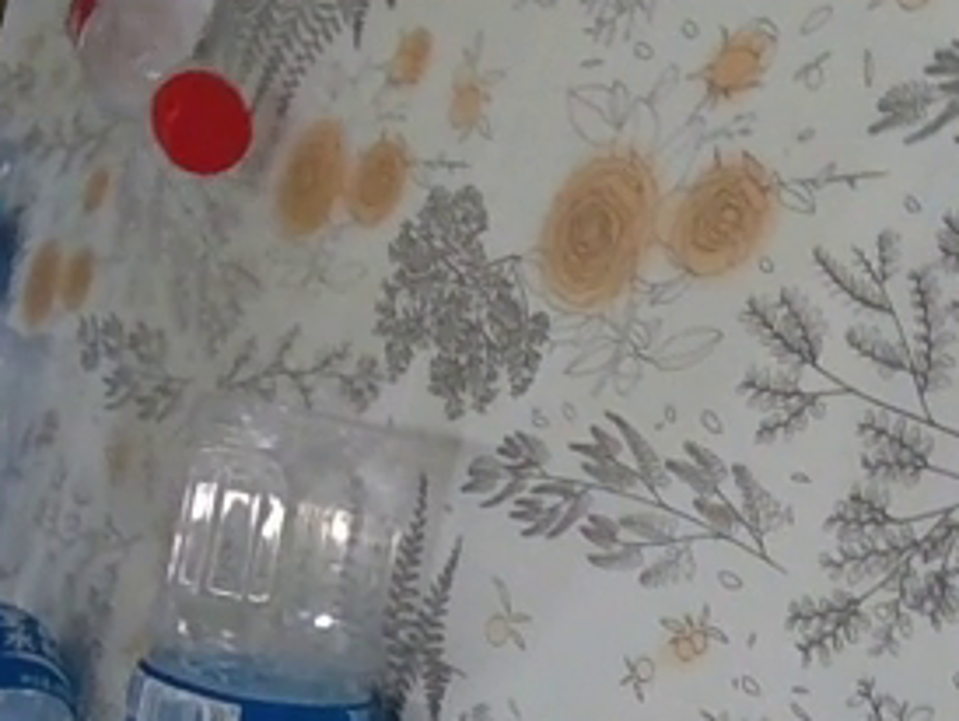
If you faced the camera, which of your ears, left or right, would be nearer to the red cap seen at (201, 120)?
Answer:
Right
If the photo were read like a map with north at the top, which of the blue-labelled bottle seen at (257, 719) or the red cap seen at (201, 120) would be further south?
Answer:
The blue-labelled bottle
